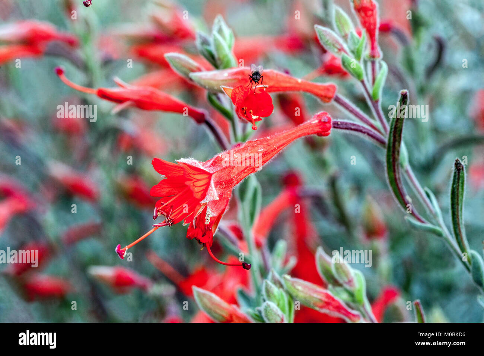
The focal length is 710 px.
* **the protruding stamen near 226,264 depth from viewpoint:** 14.0 centimetres.
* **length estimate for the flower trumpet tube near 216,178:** 4.9 centimetres.
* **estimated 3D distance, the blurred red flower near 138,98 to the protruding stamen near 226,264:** 4.3 centimetres.
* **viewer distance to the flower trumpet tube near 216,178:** 13.6 centimetres.
